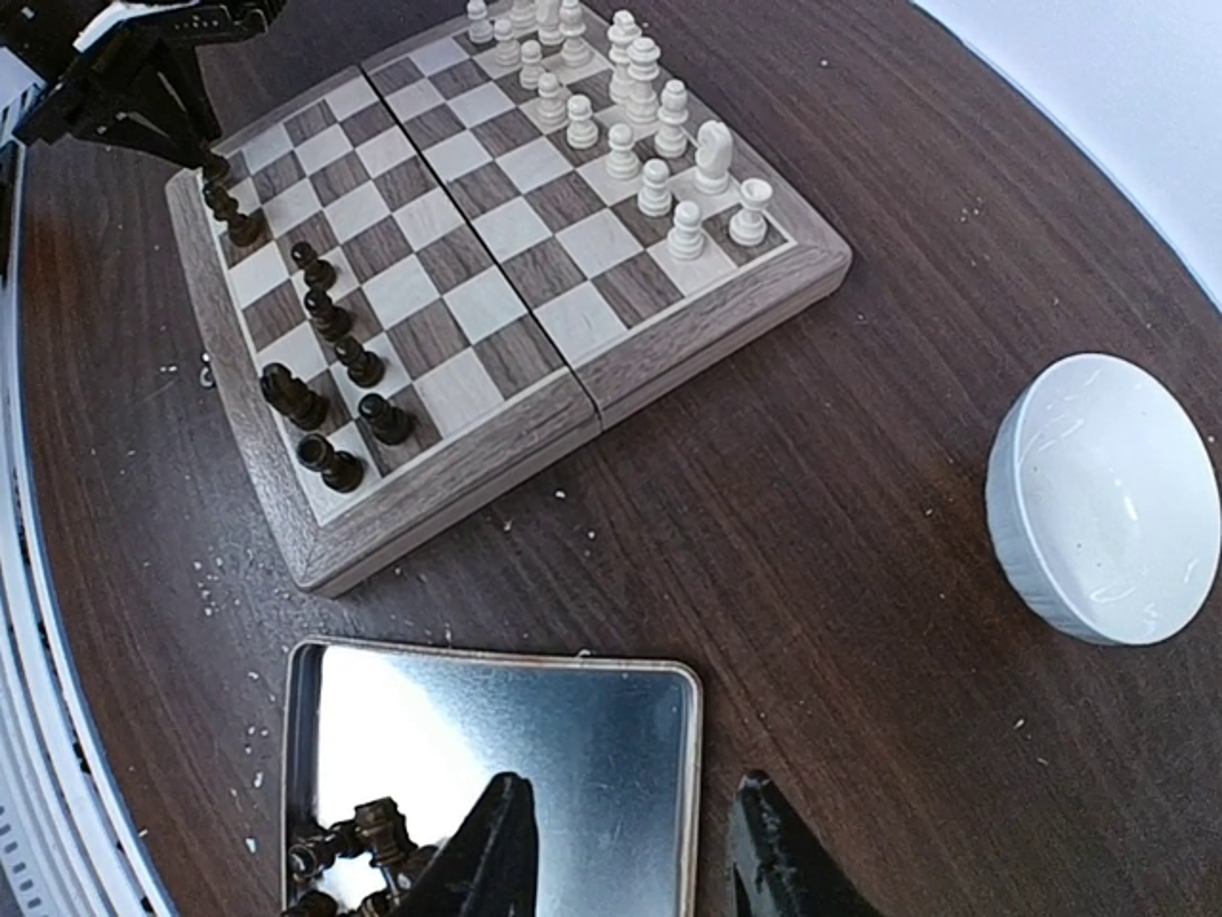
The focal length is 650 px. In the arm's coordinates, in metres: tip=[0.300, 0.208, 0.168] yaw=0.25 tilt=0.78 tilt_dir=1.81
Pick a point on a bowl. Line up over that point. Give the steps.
Bowl: pixel (1100, 491)
Going straight down, the gripper lands at: (629, 736)
Offset right in the picture: about 0.217 m
Offset up in the picture: about 0.084 m
Picture right, in the arm's axes = (cos(yaw), sin(yaw)) = (cos(0.25), sin(0.25)) = (0.969, 0.247)
Picture up, in the arm's axes = (-sin(yaw), cos(yaw)) = (-0.247, 0.969)
Move = offset right * picture right + offset up * picture up = 0.217 * (0.969, 0.247) + 0.084 * (-0.247, 0.969) = (0.190, 0.135) m
Goal = tip + move = (0.300, 0.208) + (0.190, 0.135) = (0.490, 0.343) m
Length of the move = sqrt(0.190^2 + 0.135^2) = 0.233 m
Lined up already (within 0.02 m)? 0.233 >= 0.02, so no
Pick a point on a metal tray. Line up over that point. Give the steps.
Metal tray: pixel (413, 725)
Going straight down, the gripper lands at: (629, 736)
Offset right in the picture: about -0.087 m
Offset up in the picture: about 0.002 m
Picture right, in the arm's axes = (cos(yaw), sin(yaw)) = (cos(0.25), sin(0.25)) = (0.969, 0.247)
Picture up, in the arm's axes = (-sin(yaw), cos(yaw)) = (-0.247, 0.969)
Move = offset right * picture right + offset up * picture up = -0.087 * (0.969, 0.247) + 0.002 * (-0.247, 0.969) = (-0.085, -0.020) m
Goal = tip + move = (0.300, 0.208) + (-0.085, -0.020) = (0.215, 0.188) m
Length of the move = sqrt((-0.085)^2 + (-0.020)^2) = 0.087 m
Lined up already (within 0.02 m)? 0.087 >= 0.02, so no
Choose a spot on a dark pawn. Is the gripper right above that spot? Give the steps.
Dark pawn: pixel (340, 472)
Going straight down, the gripper lands at: (629, 736)
Offset right in the picture: about -0.110 m
Offset up in the picture: about 0.097 m
Picture right, in the arm's axes = (cos(yaw), sin(yaw)) = (cos(0.25), sin(0.25)) = (0.969, 0.247)
Picture up, in the arm's axes = (-sin(yaw), cos(yaw)) = (-0.247, 0.969)
Move = offset right * picture right + offset up * picture up = -0.110 * (0.969, 0.247) + 0.097 * (-0.247, 0.969) = (-0.131, 0.067) m
Goal = tip + move = (0.300, 0.208) + (-0.131, 0.067) = (0.169, 0.275) m
Length of the move = sqrt((-0.131)^2 + 0.067^2) = 0.147 m
Lined up (within 0.02 m)? 0.147 >= 0.02, so no
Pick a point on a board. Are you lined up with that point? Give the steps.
Board: pixel (527, 310)
Going straight down, the gripper lands at: (629, 736)
Offset right in the picture: about -0.040 m
Offset up in the picture: about 0.172 m
Picture right, in the arm's axes = (cos(yaw), sin(yaw)) = (cos(0.25), sin(0.25)) = (0.969, 0.247)
Picture up, in the arm's axes = (-sin(yaw), cos(yaw)) = (-0.247, 0.969)
Move = offset right * picture right + offset up * picture up = -0.040 * (0.969, 0.247) + 0.172 * (-0.247, 0.969) = (-0.081, 0.157) m
Goal = tip + move = (0.300, 0.208) + (-0.081, 0.157) = (0.219, 0.365) m
Length of the move = sqrt((-0.081)^2 + 0.157^2) = 0.177 m
Lined up (within 0.02 m)? 0.177 >= 0.02, so no
